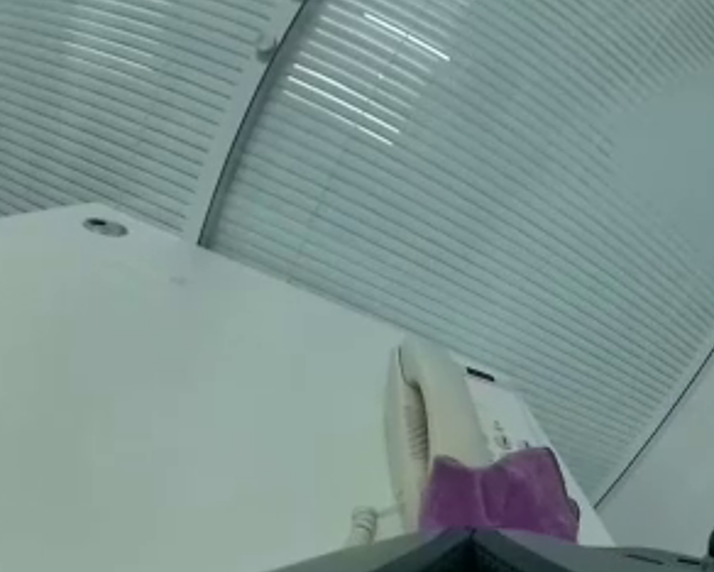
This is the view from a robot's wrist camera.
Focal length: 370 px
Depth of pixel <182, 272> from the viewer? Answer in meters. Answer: ~0.52 m
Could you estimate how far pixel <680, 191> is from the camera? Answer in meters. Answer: ~0.56 m
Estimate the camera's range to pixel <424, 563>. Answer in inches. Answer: ~3 in
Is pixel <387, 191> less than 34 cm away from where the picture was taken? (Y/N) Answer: N
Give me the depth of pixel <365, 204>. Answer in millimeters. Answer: ~633 mm
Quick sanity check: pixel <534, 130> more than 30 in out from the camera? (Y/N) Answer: N
